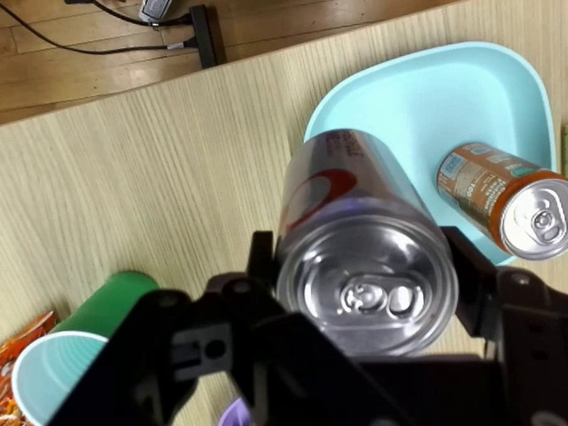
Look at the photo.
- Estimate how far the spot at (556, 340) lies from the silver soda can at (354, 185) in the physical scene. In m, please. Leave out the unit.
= 0.077
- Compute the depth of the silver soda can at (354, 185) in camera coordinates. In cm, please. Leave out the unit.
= 15.3
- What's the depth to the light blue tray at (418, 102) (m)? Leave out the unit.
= 0.365
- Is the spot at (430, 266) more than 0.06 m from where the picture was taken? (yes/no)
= yes
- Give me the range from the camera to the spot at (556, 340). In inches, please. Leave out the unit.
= 3.5
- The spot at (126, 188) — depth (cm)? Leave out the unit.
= 38.4
